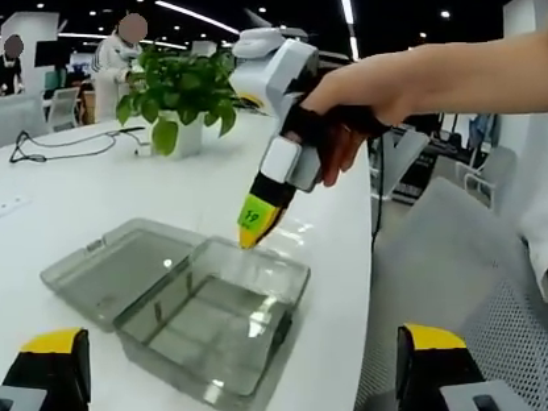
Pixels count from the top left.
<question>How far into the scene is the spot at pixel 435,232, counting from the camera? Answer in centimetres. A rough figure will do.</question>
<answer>Approximately 30 centimetres</answer>
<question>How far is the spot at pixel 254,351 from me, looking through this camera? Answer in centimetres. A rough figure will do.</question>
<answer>Approximately 22 centimetres</answer>
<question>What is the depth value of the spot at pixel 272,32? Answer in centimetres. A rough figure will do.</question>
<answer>Approximately 21 centimetres</answer>
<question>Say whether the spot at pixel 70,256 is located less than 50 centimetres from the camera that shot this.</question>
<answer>Yes</answer>
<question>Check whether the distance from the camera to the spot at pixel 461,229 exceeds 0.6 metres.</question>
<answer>No</answer>
